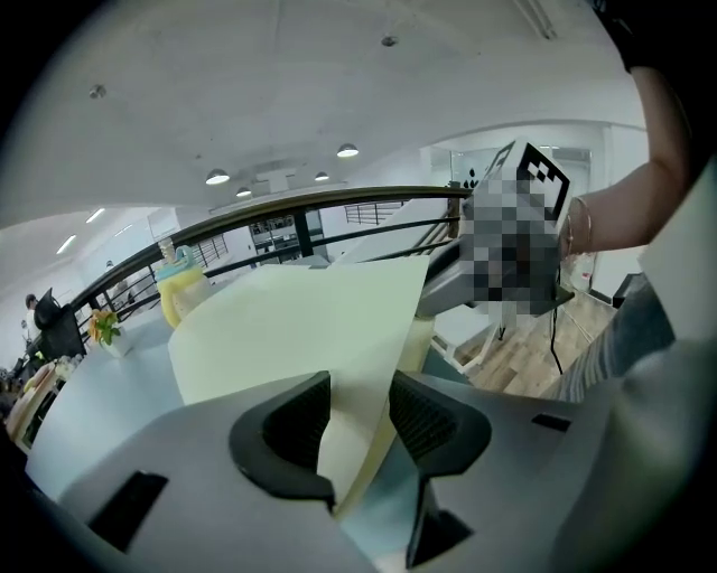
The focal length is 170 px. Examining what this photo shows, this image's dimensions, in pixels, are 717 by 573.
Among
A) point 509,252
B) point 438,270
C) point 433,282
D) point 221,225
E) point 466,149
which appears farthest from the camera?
point 466,149

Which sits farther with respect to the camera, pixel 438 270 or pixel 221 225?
pixel 221 225

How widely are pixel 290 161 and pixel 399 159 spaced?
2.941 metres

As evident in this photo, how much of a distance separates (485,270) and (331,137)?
16.526 ft

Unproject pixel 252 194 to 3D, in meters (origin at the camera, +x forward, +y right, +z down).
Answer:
(4.425, -3.326, -2.990)

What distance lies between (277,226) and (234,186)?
8.296 ft

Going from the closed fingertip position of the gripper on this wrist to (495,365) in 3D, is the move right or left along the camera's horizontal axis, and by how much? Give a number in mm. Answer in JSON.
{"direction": "right", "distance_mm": 835}

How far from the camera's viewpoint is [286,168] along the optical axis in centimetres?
403.7

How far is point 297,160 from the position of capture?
3909 millimetres

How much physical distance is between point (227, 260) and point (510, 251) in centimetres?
659.1

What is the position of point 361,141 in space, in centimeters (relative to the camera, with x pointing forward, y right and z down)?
(359.0, 9.2, -385.2)

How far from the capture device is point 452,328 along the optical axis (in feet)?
2.207

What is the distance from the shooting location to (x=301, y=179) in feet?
15.323

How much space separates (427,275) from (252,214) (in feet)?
2.437

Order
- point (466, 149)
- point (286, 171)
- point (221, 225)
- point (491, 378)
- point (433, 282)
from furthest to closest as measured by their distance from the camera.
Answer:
point (286, 171)
point (466, 149)
point (491, 378)
point (221, 225)
point (433, 282)

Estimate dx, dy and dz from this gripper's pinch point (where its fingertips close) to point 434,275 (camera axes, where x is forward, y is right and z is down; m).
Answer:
(0.088, 0.087, -0.069)

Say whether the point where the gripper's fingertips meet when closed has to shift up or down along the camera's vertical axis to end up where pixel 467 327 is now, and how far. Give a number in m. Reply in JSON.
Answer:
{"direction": "down", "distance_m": 0.119}

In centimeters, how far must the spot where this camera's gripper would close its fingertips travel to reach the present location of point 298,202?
76.9

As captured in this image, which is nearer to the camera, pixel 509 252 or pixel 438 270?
pixel 509 252

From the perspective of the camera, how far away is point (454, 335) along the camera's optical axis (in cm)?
63.7

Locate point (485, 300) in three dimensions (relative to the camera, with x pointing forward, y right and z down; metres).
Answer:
(0.121, 0.107, 0.010)

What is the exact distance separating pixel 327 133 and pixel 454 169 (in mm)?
3386

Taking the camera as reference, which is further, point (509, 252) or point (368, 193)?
point (368, 193)

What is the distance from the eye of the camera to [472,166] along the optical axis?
331.3cm

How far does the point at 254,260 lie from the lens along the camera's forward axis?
28.72 inches

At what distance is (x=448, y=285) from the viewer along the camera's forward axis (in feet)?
0.432

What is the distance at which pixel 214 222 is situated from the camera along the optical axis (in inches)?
22.03
